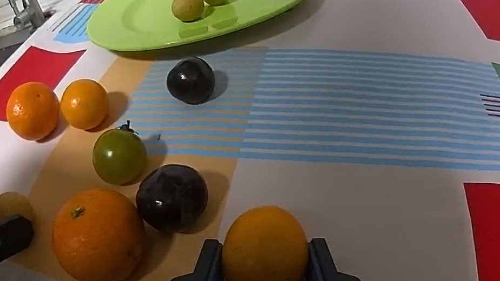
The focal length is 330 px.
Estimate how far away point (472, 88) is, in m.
0.179
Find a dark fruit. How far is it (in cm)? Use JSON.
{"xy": [173, 195], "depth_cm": 12.5}
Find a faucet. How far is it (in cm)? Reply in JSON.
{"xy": [26, 17], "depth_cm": 35.5}
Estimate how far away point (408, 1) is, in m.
0.258
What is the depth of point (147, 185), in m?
0.128
